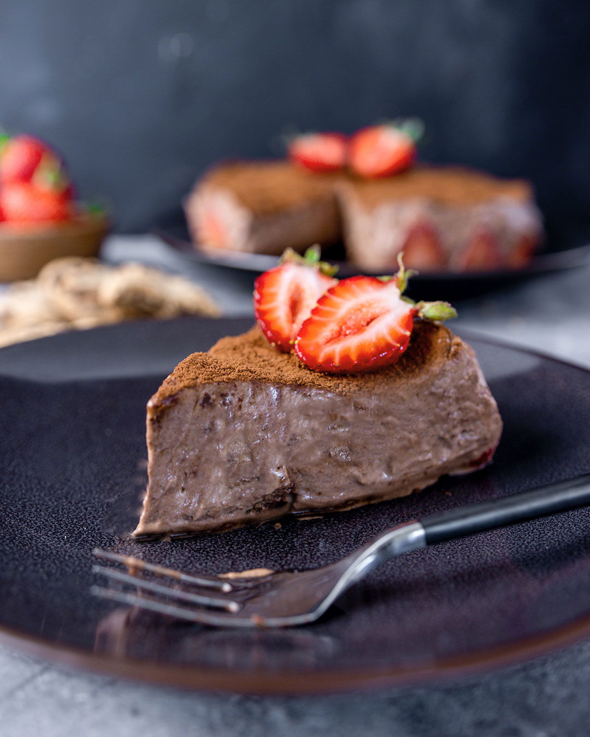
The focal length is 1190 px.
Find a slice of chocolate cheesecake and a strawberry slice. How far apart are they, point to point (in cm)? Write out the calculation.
Slice of chocolate cheesecake: at (308, 433), depth ≈ 30.4 cm
Strawberry slice: at (363, 324), depth ≈ 30.3 cm
Difference across the image ≈ 3.1 cm
Depth difference = 30.4 - 30.3 = 0.1 cm
Distance = √(difference across the image² + depth difference²) = √(3.1² + 0.1²) = 3.1 cm
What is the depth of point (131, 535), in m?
0.29
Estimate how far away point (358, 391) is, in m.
0.30
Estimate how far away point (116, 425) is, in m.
0.33
